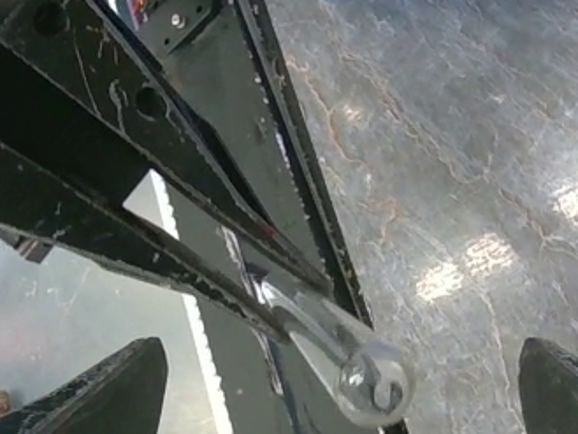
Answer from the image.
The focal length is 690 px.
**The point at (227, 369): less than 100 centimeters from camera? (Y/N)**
Y

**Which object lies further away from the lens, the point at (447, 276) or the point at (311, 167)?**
point at (311, 167)

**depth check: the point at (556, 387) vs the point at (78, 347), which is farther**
point at (78, 347)

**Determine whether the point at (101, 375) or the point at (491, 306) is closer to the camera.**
point at (101, 375)

